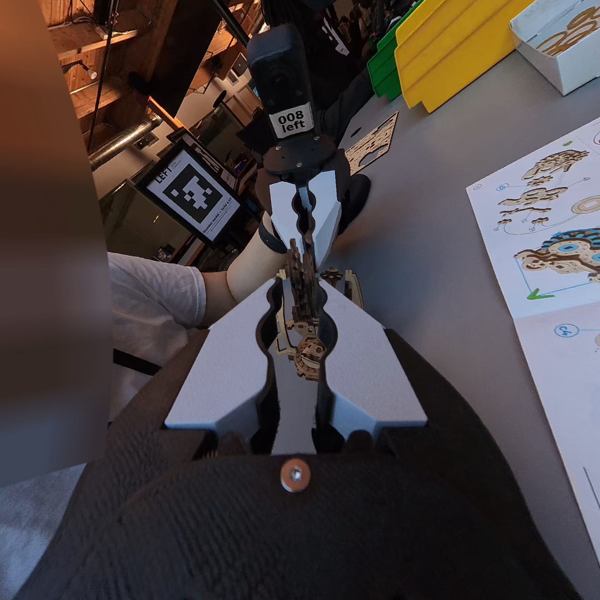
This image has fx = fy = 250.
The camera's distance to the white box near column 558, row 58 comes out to 8 inches.
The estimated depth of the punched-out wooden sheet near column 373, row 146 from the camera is 19 inches.
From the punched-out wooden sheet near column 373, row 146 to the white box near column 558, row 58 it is 12 inches.
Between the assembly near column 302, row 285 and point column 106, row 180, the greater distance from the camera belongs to point column 106, row 180.
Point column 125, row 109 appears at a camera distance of 194 inches.
